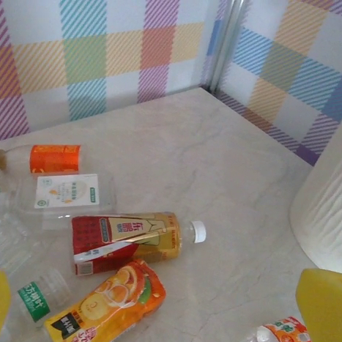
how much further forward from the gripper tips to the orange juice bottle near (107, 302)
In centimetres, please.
14.4
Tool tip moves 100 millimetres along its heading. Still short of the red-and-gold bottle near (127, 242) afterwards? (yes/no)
Yes.
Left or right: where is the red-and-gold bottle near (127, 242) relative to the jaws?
left
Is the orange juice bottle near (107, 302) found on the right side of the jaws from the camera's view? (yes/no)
No.
